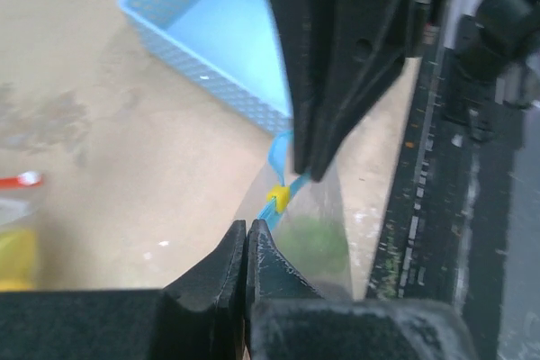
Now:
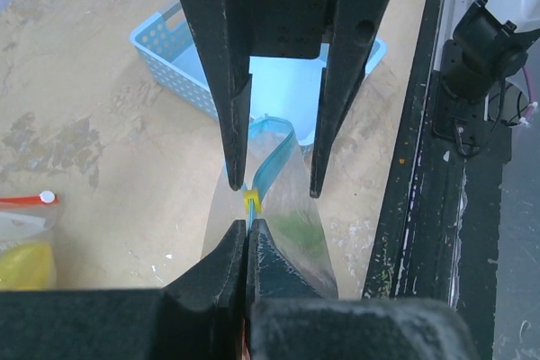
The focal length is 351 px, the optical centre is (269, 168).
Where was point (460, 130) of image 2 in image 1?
[473, 113]
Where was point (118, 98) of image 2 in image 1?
[106, 70]
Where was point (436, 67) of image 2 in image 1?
[448, 45]
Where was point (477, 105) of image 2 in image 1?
[491, 87]
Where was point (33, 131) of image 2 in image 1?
[12, 105]
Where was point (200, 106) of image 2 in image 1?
[195, 81]
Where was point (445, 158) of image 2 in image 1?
[457, 143]
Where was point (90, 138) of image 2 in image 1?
[76, 113]
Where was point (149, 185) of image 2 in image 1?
[142, 166]
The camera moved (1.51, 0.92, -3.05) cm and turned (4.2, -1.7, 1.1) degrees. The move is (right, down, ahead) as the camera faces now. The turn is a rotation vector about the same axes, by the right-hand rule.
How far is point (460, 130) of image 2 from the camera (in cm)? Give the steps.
In image 1: (473, 113)
Lens distortion: small
With the camera's turn undone = (473, 113) rotated by (-4.2, 1.7, -1.1) degrees = (484, 134)
Shift in x = 484 - 460 = 24 px
Pixels from centre = 484 - 269 = 215 px
Depth = (focal length · move right - pixels from centre · move ahead) / shift = (351 · 1.51 - 215 · (-3.05)) / 24 = (530.01 - (-655.75)) / 24 = 1185.76 / 24 = 49.4 cm
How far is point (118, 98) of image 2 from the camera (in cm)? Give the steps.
In image 1: (106, 70)
Lens distortion: small
With the camera's turn undone = (106, 70) rotated by (-4.2, 1.7, -1.1) degrees = (120, 101)
Shift in y = 101 - 98 = 3 px, too small to triangulate
Estimated depth ≈ 52.5 cm
